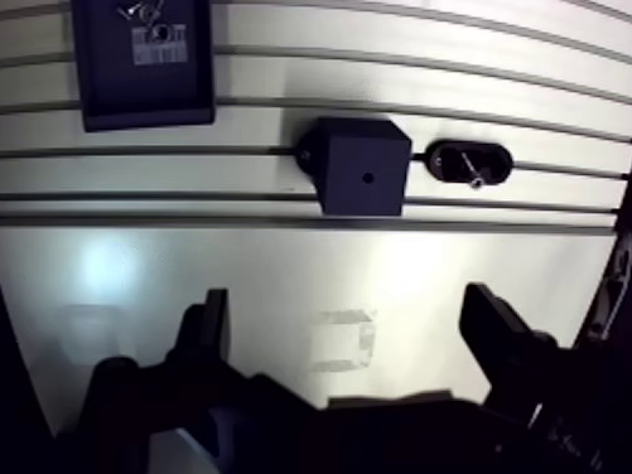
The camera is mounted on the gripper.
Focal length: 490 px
In this picture, how far from the camera is the slotted aluminium table seen at [173, 271] (cm)? Round it.
=> ~51 cm
In this picture, how far from the camera is pixel [397, 183] (cm)? Round it.
=> ~43 cm
In this picture, how far from the camera is the dark blue rectangular tray seen at [145, 93] (cm)? Round it.
=> ~42 cm
